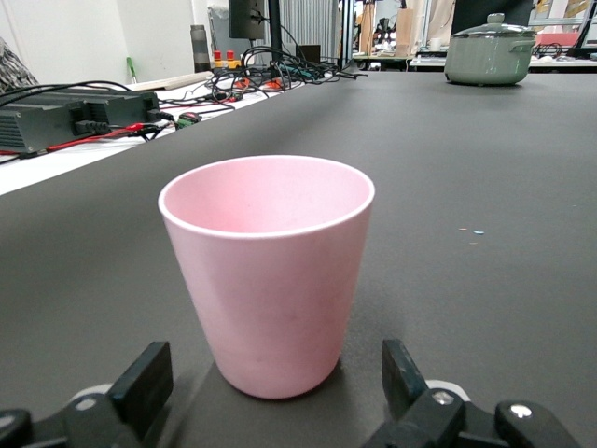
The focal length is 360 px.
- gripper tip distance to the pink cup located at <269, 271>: 78 mm
